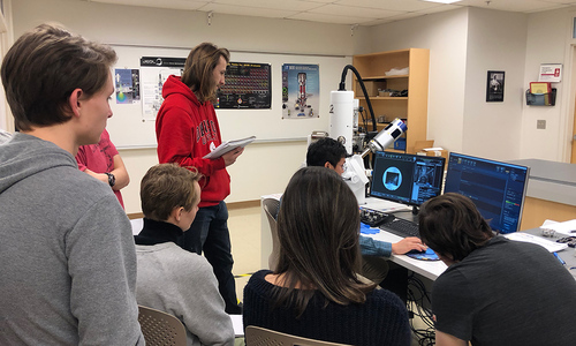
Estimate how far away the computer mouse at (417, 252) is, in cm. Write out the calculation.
Edge pixels: (405, 253), (425, 252)
Physical span ≈ 8.8 cm
Apparent span = √((425 − 405)² + (253 − 252)²) = 20 px
Focal length ≈ 440 px
Distance = focal length × physical span ÷ apparent span = 440 × 8.8 ÷ 20 = 193.6 cm
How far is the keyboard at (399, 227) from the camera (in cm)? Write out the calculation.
Edge pixels: (380, 225), (419, 237)
Physical span ≈ 21.0 cm
Apparent span = √((419 − 380)² + (237 − 225)²) = 41 px
Distance = focal length × physical span ÷ apparent span = 440 × 21.0 ÷ 41 = 225.4 cm
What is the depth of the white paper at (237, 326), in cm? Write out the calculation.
Edge pixels: (235, 314), (238, 337)
Physical span ≈ 8.5 cm
Apparent span = √((238 − 235)² + (337 − 314)²) = 23 px
Distance = focal length × physical span ÷ apparent span = 440 × 8.5 ÷ 23 = 162.6 cm
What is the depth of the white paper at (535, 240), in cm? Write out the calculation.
Edge pixels: (506, 234), (563, 249)
Physical span ≈ 26.5 cm
Apparent span = √((563 − 506)² + (249 − 234)²) = 59 px
Distance = focal length × physical span ÷ apparent span = 440 × 26.5 ÷ 59 = 197.6 cm
